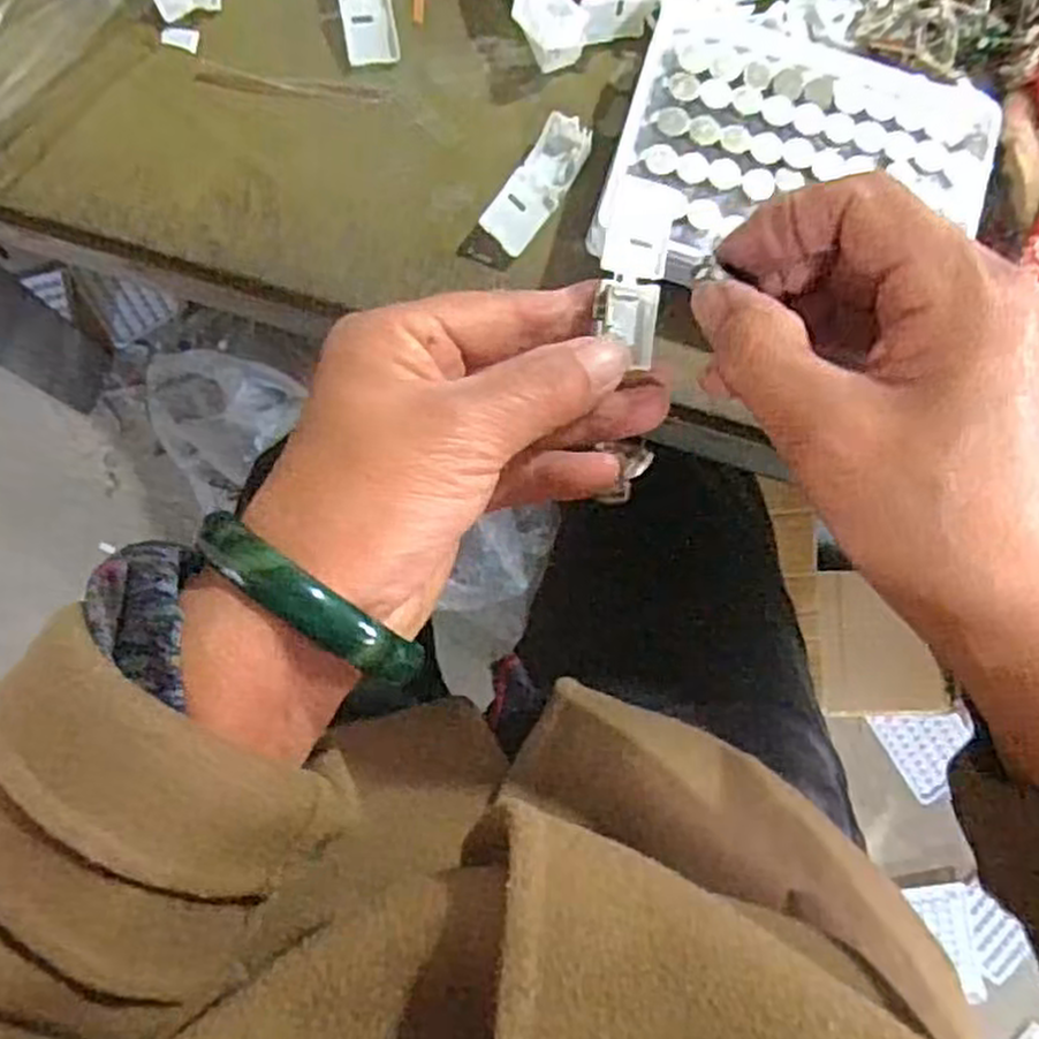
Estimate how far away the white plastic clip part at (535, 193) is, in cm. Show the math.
Edges: (579, 118), (496, 241)
Real size ≈ 5.5 cm
Size in pixels = sqrt((579 - 496)^2 + (241 - 118)^2) = 148 px
Focal length ≈ 890 px
Distance = focal length * real size / size in pixels = 890 * 5.5 / 148 = 33.1 cm
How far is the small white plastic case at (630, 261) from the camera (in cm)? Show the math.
Edges: (658, 184), (630, 368)
Real size ≈ 5.5 cm
Size in pixels = sqrt((658 - 630)^2 + (368 - 184)^2) = 186 px
Distance = focal length * real size / size in pixels = 890 * 5.5 / 186 = 26.3 cm
